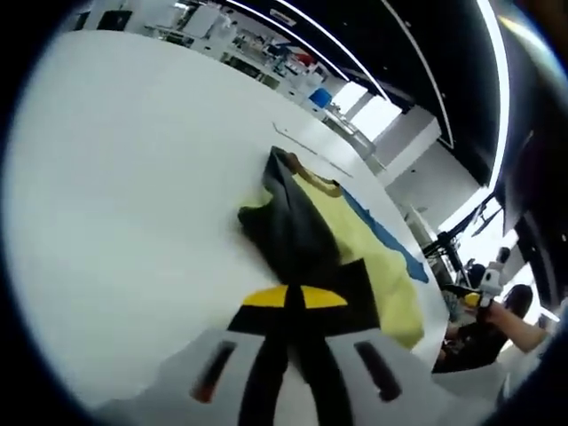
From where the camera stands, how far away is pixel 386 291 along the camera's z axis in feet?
0.509

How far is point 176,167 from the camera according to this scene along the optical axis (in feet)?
0.490

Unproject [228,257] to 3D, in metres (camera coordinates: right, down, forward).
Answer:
(-0.049, 0.038, 0.133)

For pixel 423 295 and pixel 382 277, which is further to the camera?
pixel 423 295

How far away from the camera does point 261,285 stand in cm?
13.6

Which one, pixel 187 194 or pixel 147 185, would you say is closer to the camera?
pixel 147 185

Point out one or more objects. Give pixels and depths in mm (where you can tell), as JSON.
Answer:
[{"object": "garment", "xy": [333, 248], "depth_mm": 147}, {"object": "white desk", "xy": [115, 195]}, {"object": "blue strip", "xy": [388, 242]}]

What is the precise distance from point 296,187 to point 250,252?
0.085 meters

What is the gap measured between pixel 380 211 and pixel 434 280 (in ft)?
1.380

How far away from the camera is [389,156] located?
403.5 cm

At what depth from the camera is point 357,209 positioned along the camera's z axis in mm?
371

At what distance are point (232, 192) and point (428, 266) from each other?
80.3 cm

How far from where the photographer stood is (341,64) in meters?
5.123

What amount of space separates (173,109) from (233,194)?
0.550ft

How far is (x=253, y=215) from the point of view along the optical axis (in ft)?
0.482

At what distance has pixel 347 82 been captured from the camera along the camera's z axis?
6.111 metres

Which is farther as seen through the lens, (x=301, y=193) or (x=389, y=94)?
(x=389, y=94)

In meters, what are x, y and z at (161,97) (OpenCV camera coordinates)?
(-0.200, -0.169, 0.196)
